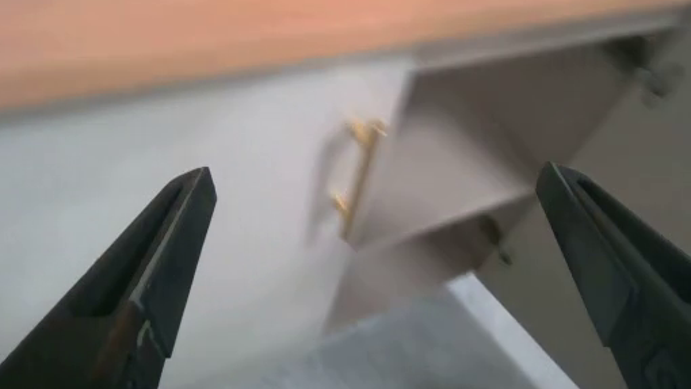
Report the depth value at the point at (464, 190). Approximately 68.9 cm.
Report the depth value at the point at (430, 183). Approximately 68.6 cm.
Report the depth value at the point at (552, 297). Approximately 73.1 cm.
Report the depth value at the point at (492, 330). Approximately 95.4 cm.
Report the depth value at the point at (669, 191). Approximately 51.6 cm.
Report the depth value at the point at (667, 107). Approximately 48.1 cm.
